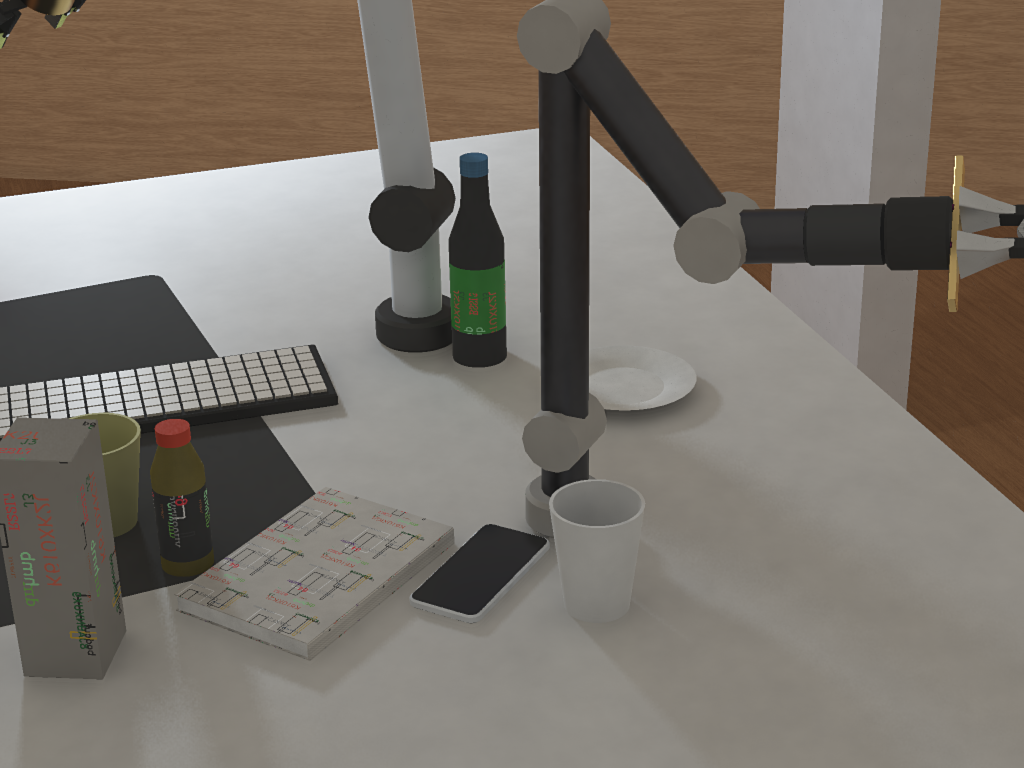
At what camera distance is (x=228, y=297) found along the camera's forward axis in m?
2.196

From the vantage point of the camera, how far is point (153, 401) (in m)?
1.918

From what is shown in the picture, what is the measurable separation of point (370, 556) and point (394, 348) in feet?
1.495

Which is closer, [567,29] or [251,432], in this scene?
[567,29]

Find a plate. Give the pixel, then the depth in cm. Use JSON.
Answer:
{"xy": [637, 377], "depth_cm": 197.5}

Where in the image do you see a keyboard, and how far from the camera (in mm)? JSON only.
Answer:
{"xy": [182, 390], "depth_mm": 1940}

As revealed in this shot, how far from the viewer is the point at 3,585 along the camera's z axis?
164.0 cm

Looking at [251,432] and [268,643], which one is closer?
[268,643]

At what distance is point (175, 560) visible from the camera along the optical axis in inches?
64.56

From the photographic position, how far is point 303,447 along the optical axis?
1.859 metres

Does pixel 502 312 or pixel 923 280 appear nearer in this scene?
pixel 502 312

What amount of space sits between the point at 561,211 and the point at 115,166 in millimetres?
3708

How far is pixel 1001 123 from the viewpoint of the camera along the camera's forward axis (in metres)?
4.576

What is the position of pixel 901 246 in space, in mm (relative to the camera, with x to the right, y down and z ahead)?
(298, -105, 1411)

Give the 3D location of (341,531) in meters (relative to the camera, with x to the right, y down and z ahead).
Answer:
(-0.155, 0.134, 1.678)

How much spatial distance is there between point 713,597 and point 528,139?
121.9 centimetres

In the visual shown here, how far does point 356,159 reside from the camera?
262.1 centimetres

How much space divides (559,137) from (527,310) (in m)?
0.628

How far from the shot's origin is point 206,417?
74.88 inches
